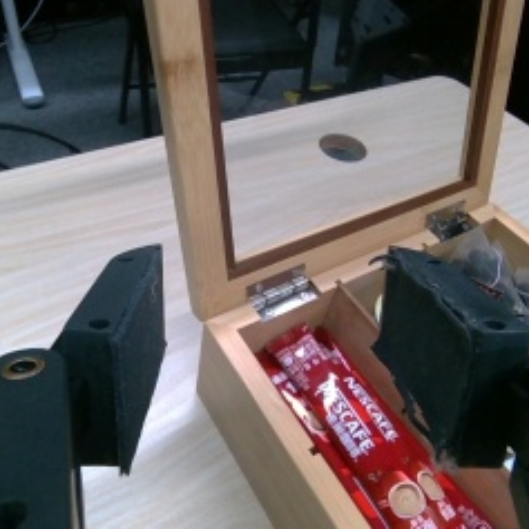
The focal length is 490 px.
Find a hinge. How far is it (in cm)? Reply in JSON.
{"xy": [284, 291], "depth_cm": 26.2}
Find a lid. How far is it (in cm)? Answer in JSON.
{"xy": [322, 181], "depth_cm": 26.2}
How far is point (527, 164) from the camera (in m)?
0.513
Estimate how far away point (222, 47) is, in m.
0.196
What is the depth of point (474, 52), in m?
0.287
